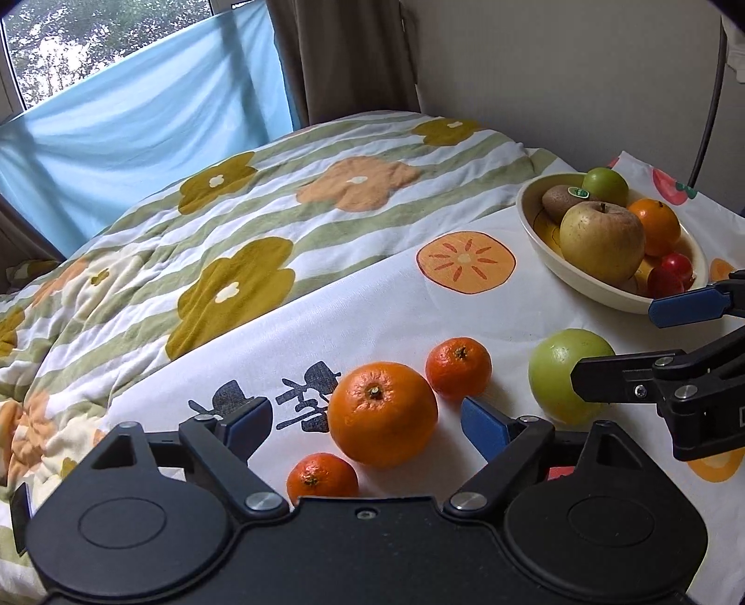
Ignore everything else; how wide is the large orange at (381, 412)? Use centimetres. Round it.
6 centimetres
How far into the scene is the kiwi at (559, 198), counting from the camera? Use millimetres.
271 millimetres
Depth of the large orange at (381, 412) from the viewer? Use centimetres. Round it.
17 centimetres
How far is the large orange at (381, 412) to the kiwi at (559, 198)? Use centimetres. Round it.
26 centimetres
